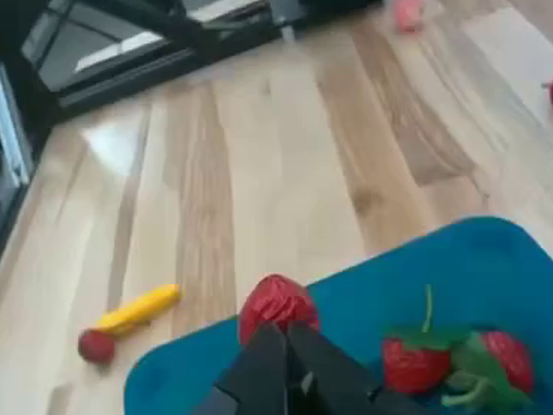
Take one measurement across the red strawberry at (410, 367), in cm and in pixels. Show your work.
Actual span: about 2.8 cm
Opposite edges: (384, 361), (445, 377)
Apparent span = sqrt((445 - 384)^2 + (377 - 361)^2) = 63 px
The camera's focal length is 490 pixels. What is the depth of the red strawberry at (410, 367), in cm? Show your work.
Distance from the camera = focal length * actual span / apparent span = 490 * 2.8 / 63 = 21.8 cm
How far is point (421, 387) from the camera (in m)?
0.224
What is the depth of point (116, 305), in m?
0.355
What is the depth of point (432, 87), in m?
0.384
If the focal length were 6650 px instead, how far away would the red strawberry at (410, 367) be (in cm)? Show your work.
Distance from the camera = focal length * actual span / apparent span = 6650 * 2.8 / 63 = 295.6 cm
